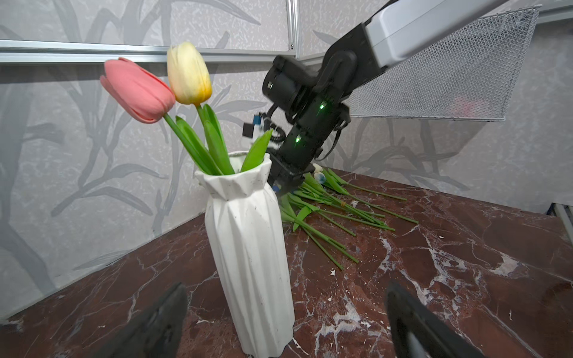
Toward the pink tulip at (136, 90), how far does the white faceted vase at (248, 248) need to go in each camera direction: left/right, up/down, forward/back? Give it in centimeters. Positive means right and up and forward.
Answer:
-6.8, 11.9, -5.1
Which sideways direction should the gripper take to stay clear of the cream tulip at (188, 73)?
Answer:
right
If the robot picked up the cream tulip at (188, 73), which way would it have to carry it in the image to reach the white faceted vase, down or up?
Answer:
down
